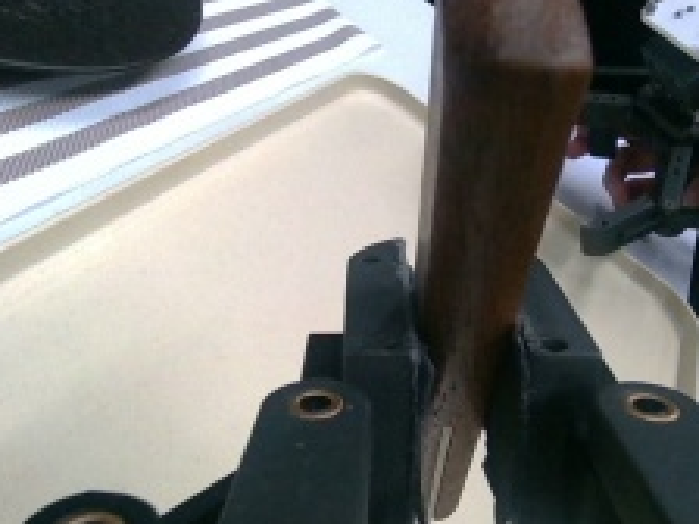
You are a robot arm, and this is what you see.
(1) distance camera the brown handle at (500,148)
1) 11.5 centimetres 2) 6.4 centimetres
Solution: 2
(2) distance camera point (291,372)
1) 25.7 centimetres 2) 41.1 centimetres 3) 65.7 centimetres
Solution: 1
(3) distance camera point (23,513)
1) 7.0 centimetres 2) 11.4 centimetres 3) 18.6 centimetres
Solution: 3
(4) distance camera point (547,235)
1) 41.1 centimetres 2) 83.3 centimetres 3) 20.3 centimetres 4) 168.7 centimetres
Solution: 1
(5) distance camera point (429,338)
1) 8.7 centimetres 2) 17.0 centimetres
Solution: 1
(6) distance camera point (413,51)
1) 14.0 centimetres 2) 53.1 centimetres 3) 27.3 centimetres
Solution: 2
